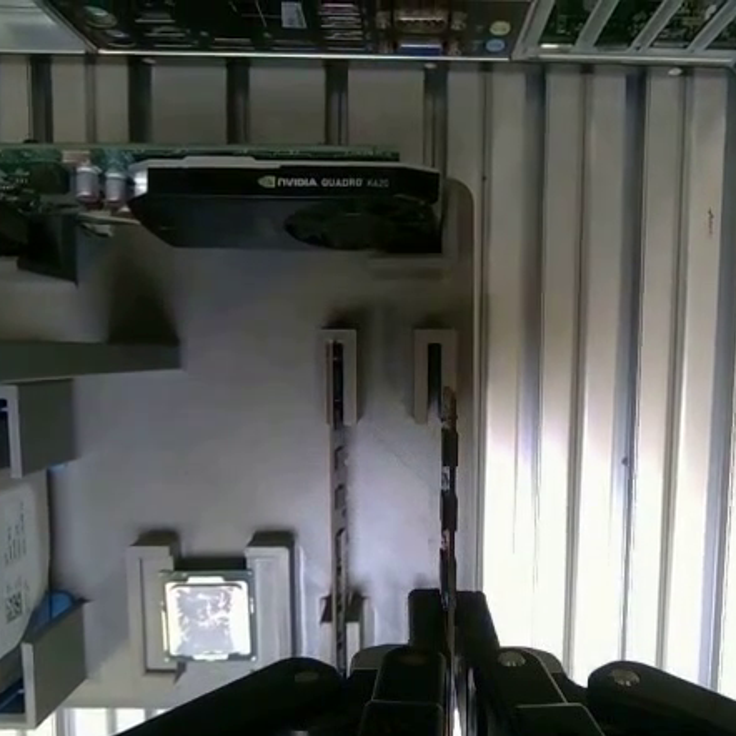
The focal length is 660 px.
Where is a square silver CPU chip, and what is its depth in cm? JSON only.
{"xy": [207, 603], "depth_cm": 25.8}
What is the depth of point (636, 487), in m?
0.271
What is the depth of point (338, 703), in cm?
10.7
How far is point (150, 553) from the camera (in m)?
0.257
